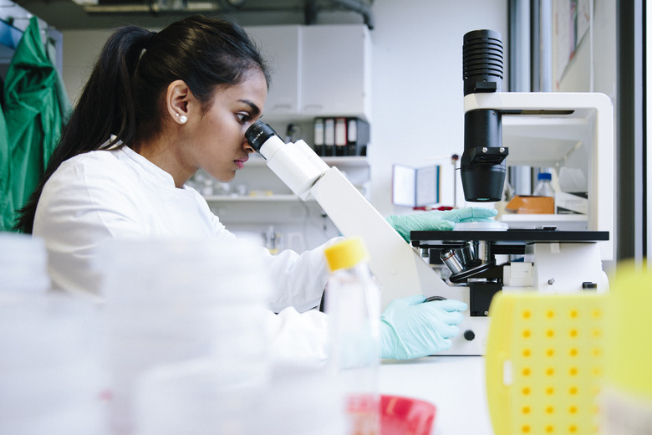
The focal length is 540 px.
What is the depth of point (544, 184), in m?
2.309
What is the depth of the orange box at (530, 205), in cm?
196.1
